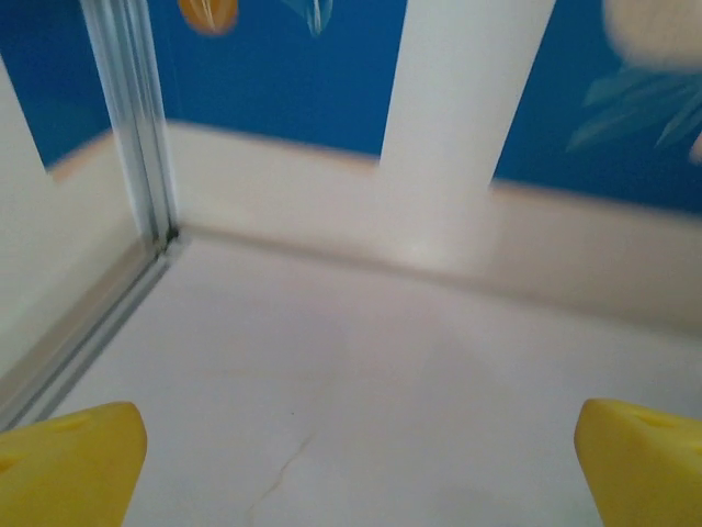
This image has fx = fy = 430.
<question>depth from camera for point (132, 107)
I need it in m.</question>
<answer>approx. 0.461 m</answer>
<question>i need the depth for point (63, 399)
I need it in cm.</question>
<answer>approx. 36.0 cm</answer>
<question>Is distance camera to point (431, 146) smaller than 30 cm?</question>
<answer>no</answer>
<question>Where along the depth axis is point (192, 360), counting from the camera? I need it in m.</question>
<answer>approx. 0.405 m</answer>
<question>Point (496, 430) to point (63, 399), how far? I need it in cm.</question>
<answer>approx. 37.6 cm</answer>
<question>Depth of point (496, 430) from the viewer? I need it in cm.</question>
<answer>approx. 38.6 cm</answer>
